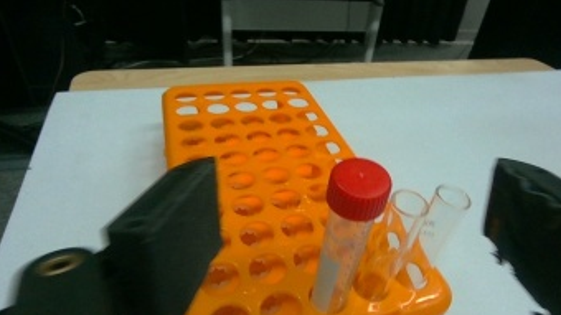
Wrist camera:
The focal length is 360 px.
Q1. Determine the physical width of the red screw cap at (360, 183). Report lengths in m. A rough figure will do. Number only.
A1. 0.02

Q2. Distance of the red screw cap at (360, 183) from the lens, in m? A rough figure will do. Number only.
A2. 0.12

